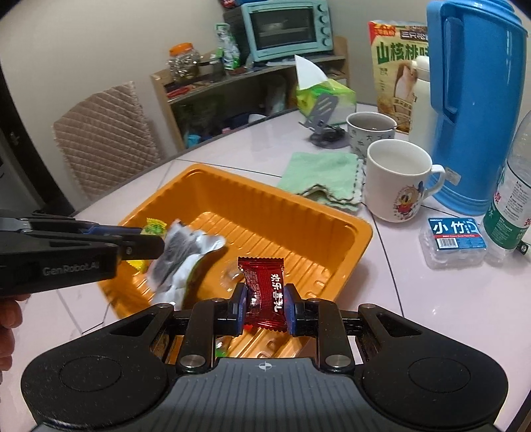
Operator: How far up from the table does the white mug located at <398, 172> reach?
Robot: 3.4 in
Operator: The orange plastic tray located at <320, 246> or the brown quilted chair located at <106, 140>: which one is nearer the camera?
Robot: The orange plastic tray
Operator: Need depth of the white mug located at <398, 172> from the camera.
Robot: 11.5 in
